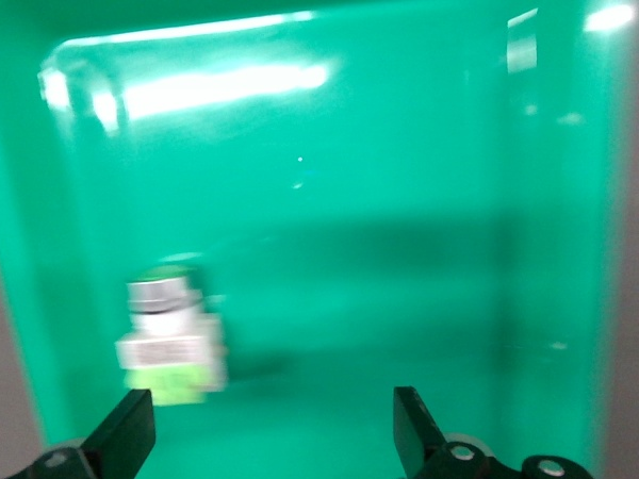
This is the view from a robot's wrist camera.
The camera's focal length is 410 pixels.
Tell me whether the green button at (170, 351) is above or below the gripper axis in the wrist view, and how far. 1.7 centimeters up.
how much to nudge the hand left or right for the green button at (170, 351) 5.1 centimeters left.
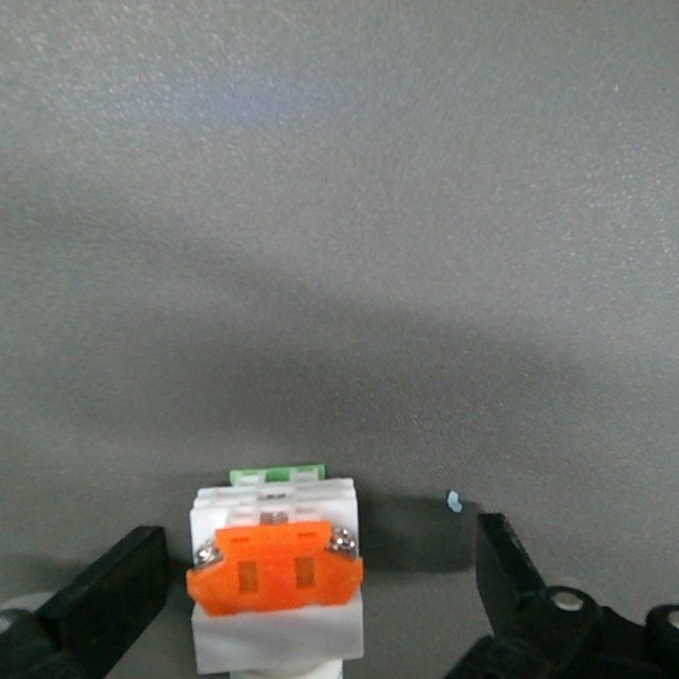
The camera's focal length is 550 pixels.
Tell me whether the green-capped button at (277, 476) is above or below the gripper axis in the wrist view, and how far. 3.0 centimeters up.
how much to nudge the hand left or right for the green-capped button at (277, 476) 1.0 centimeters left.
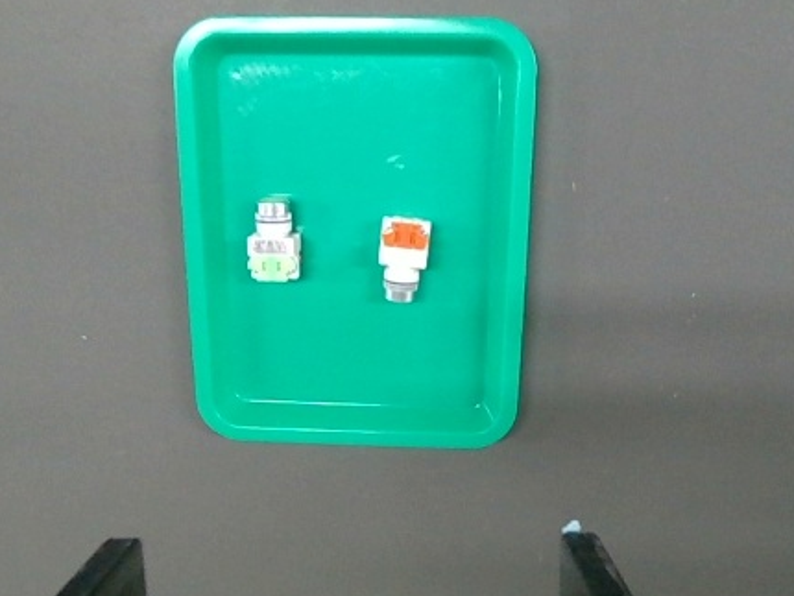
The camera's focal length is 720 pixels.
Tell me whether the orange-capped silver-white button at (403, 255) is above or below the gripper axis in the wrist view, and how far. 7.3 centimeters up.
how much to nudge the hand left or right for the orange-capped silver-white button at (403, 255) 1.2 centimeters right.
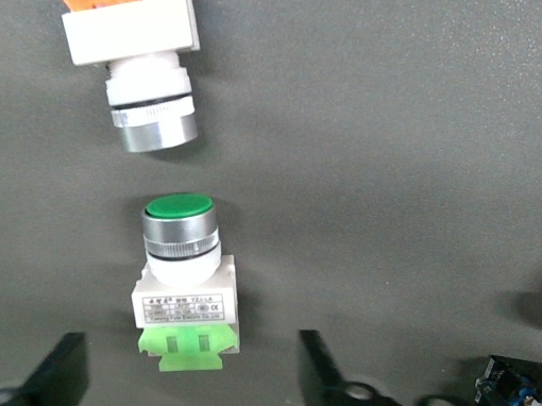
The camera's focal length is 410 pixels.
Tell me whether the green-capped button at (183, 266) is above or below the gripper axis in the wrist view, and how far. 4.1 centimeters up.
how much to nudge the hand left or right for the green-capped button at (183, 266) 0.3 centimeters left.
